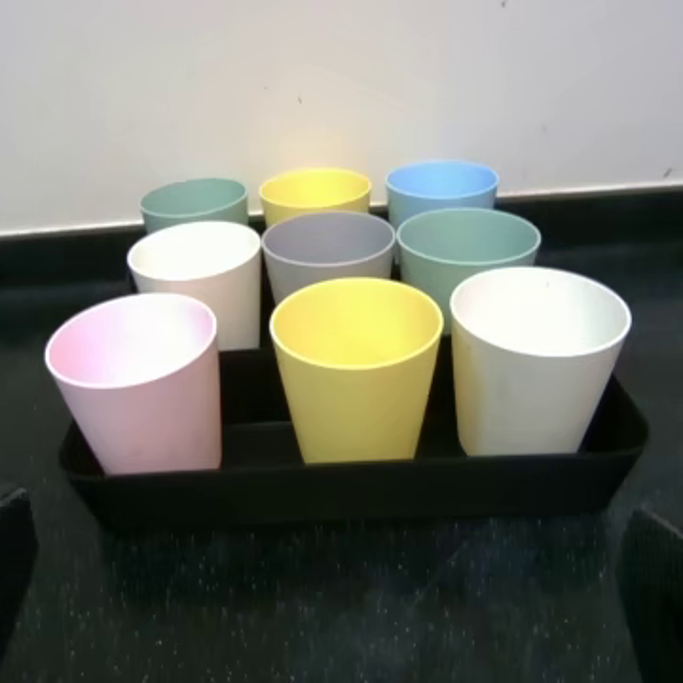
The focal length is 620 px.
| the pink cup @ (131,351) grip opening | 70 mm |
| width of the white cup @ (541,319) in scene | 68 mm |
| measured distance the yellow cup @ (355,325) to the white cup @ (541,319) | 97 mm |
